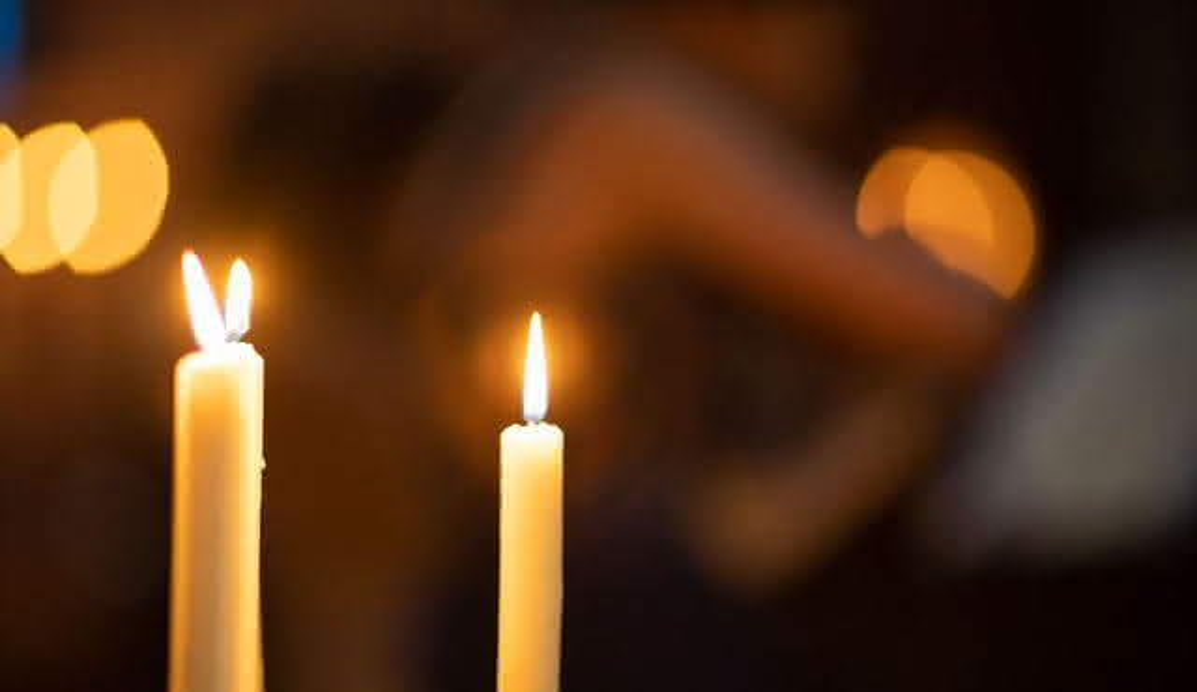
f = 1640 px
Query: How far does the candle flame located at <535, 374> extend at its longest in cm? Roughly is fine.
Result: Probably 4 cm.
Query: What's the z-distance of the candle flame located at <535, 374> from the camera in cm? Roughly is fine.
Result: Somewhere near 53 cm.
